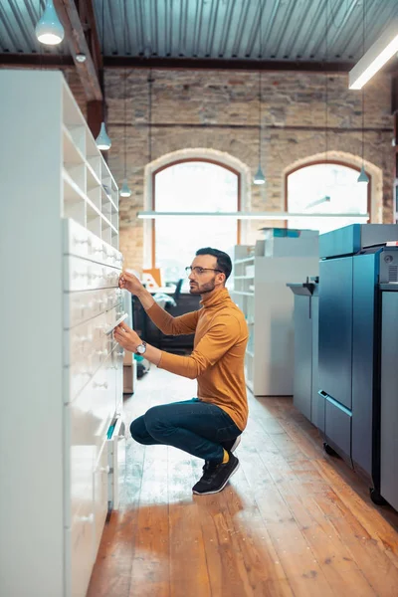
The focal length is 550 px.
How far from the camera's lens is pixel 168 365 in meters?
2.67

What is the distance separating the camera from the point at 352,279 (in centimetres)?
309

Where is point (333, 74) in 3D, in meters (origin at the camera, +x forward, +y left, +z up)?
(9.87, -2.41, 4.02)

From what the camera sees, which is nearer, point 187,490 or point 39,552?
point 39,552

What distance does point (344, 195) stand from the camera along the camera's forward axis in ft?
33.9

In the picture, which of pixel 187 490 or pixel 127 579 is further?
pixel 187 490

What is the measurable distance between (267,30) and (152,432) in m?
7.39

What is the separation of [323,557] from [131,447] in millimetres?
1820

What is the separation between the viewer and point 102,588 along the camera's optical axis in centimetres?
203

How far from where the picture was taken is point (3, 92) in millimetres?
1604

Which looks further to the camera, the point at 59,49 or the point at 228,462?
the point at 59,49

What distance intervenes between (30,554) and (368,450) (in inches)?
70.9

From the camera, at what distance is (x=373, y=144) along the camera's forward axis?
10.1m

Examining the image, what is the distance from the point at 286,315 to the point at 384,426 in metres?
2.84

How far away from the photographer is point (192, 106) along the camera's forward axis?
386 inches

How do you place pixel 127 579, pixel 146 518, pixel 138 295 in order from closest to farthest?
pixel 127 579, pixel 146 518, pixel 138 295

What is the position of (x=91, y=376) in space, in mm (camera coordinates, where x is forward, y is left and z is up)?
(2033, 398, -288)

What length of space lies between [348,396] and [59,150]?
222cm

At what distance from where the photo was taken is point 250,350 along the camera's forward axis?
5.86 metres

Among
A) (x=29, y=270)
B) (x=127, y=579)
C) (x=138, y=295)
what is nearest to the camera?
(x=29, y=270)

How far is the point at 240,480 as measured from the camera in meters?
3.19

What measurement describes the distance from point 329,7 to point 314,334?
5667 millimetres

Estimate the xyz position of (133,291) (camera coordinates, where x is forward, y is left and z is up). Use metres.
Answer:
(3.09, 0.37, 0.04)
